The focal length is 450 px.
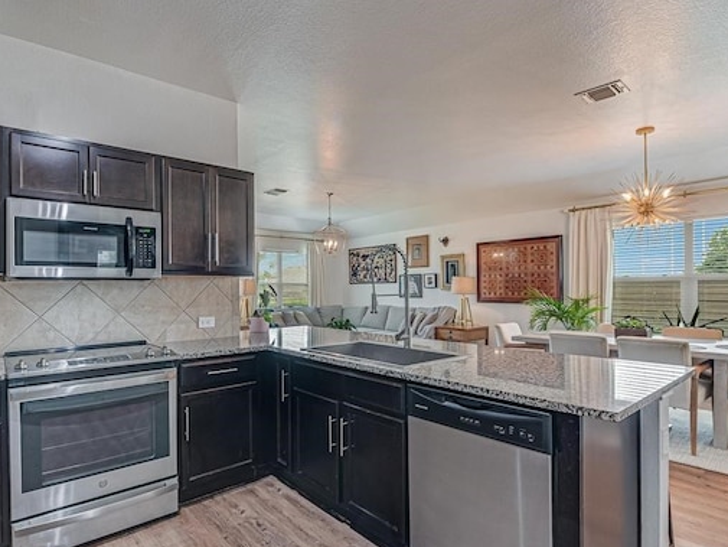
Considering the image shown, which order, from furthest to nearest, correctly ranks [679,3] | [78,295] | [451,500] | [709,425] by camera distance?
[709,425] > [78,295] > [679,3] > [451,500]

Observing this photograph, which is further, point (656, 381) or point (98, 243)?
point (98, 243)

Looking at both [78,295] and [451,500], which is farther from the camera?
[78,295]

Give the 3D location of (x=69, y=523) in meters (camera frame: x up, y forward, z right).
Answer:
(-1.23, 2.07, -1.45)

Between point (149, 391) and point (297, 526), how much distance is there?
3.59 feet

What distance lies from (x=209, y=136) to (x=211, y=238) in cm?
79

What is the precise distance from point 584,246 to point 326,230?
3398mm

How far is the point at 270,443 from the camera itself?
292cm

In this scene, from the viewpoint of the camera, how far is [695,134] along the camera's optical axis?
4.04 metres

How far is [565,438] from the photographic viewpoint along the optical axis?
1497mm

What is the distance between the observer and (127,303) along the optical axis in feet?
9.32

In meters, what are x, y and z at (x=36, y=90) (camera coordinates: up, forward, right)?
(1.03, 2.44, -1.85)

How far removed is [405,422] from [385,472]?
1.03ft

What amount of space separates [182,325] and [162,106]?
149 centimetres

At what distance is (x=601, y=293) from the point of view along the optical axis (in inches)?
234

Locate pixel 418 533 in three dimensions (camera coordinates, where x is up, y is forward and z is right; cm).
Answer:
(-115, 196, 24)

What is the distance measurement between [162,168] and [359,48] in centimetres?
137

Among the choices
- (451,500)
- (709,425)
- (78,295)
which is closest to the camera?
(451,500)

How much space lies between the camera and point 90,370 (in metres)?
2.14

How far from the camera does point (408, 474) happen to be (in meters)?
2.01

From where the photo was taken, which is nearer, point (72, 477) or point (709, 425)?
point (72, 477)

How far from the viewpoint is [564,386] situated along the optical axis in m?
1.74

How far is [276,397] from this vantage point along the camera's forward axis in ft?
9.47
